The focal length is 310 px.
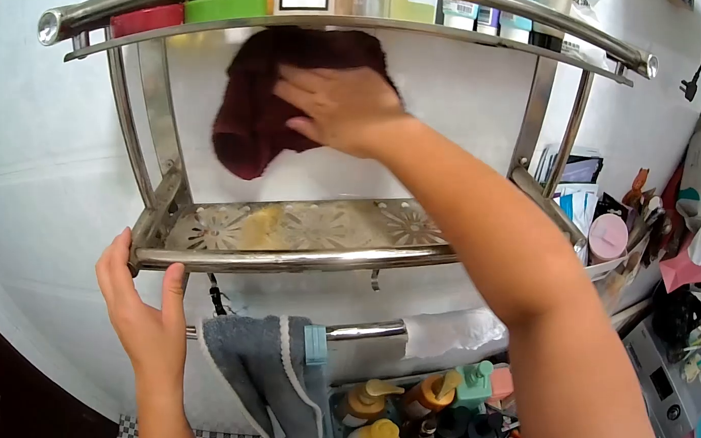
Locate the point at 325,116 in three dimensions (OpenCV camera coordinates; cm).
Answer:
(-2.3, -9.5, 27.8)

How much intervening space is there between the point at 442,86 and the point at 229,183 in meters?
0.273

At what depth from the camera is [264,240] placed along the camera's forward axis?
31.2 cm

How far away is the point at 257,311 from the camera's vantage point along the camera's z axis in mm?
503

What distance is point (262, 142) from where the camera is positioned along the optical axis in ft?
0.945

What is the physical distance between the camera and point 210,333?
0.312m

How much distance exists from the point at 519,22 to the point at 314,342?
367mm

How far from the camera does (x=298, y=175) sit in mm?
366

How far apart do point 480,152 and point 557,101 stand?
13.5 cm

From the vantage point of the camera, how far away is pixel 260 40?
24.0 cm

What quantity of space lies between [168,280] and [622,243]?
61.7 centimetres

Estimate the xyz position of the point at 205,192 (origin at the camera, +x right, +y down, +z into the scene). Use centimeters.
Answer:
(-18.2, -3.2, 36.4)

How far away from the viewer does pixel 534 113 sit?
0.343 meters

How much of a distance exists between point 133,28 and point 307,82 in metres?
0.164

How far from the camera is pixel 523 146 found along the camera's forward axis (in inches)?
14.78

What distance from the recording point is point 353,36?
0.755 feet

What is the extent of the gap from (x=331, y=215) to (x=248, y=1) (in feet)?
0.777

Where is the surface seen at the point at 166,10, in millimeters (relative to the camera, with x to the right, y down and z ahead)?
(-129, -145, 154)
